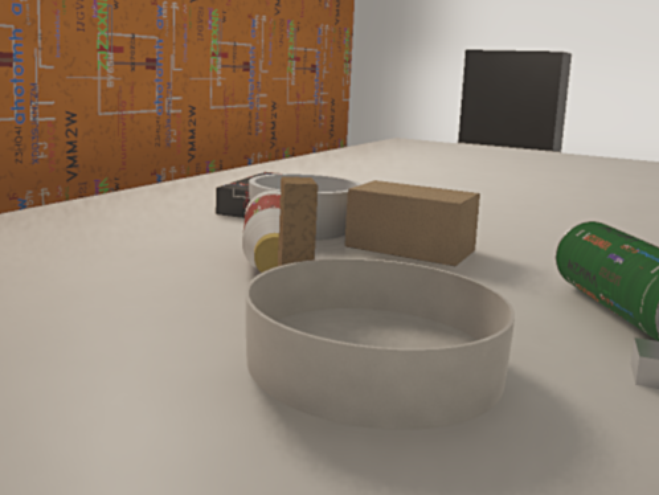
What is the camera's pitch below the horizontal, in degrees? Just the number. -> 15
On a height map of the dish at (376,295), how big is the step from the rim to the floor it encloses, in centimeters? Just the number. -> 3
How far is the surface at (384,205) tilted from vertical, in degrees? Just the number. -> 0
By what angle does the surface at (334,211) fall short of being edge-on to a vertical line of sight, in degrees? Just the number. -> 8
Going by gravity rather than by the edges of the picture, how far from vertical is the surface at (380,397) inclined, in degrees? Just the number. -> 3
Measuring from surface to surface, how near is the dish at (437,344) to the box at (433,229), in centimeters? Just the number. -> 15
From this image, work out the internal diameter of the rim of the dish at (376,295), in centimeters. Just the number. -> 14
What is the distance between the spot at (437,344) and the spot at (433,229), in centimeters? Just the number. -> 20
